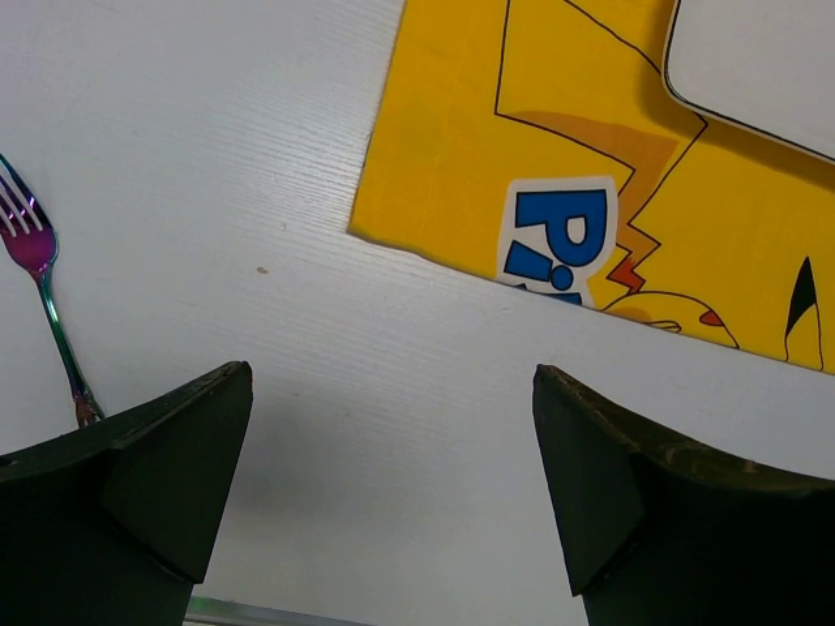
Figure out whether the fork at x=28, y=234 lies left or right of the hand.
left
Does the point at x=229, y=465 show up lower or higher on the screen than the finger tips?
lower
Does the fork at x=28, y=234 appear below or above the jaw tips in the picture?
above
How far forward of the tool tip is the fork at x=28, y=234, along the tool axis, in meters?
0.135
